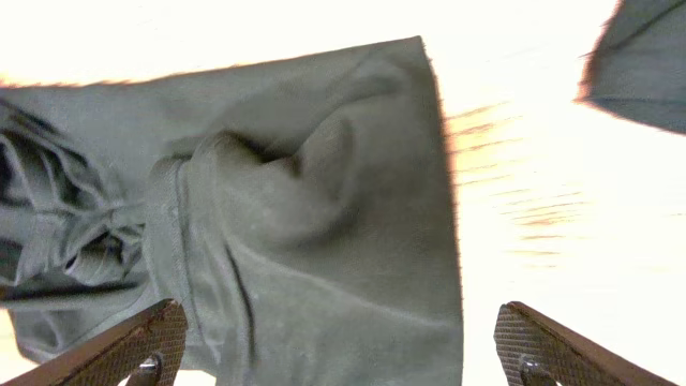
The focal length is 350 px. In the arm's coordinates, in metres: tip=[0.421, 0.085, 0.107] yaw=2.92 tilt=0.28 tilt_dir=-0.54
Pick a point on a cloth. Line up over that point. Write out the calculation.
Cloth: pixel (234, 189)
Going straight down, the gripper lands at: (390, 195)
Offset right in the picture ≈ -0.085 m
Offset up in the picture ≈ 0.000 m
Picture right, in the arm's axes = (cos(yaw), sin(yaw)) = (cos(2.92), sin(2.92)) = (-0.976, 0.220)
Picture up, in the arm's axes = (-sin(yaw), cos(yaw)) = (-0.220, -0.976)
Move = offset right × picture right + offset up × picture up = -0.085 × (-0.976, 0.220) + 0.000 × (-0.220, -0.976) = (0.083, -0.019) m
Target = tip + move = (0.421, 0.085) + (0.083, -0.019) = (0.504, 0.066) m
Distance to move = √(0.083² + (-0.019)²) = 0.085 m
Lined up already (within 0.02 m)? 0.085 ≥ 0.02, so no
